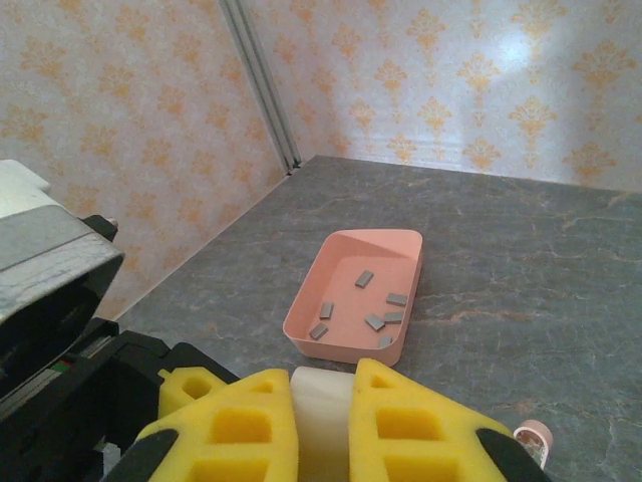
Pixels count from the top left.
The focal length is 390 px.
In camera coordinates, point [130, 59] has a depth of 0.615 meters.
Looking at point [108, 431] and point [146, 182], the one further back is point [146, 182].
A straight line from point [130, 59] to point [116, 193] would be 0.213 meters long.
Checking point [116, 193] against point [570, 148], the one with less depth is point [570, 148].
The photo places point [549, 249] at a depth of 0.466 meters.
